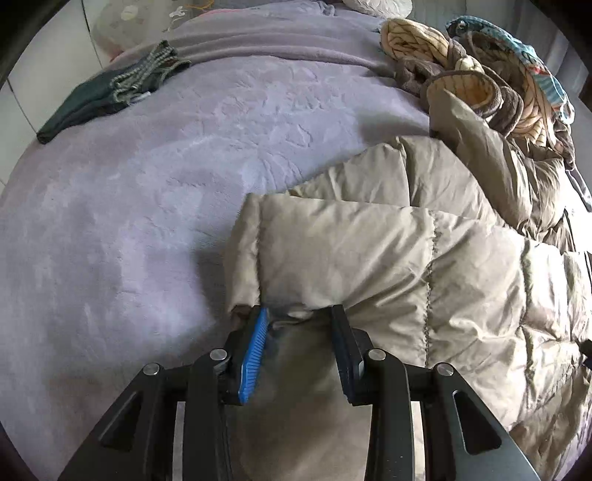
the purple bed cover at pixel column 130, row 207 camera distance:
15.8 centimeters
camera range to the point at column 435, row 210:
12.6 centimeters
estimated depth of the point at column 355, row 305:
10.3 centimeters
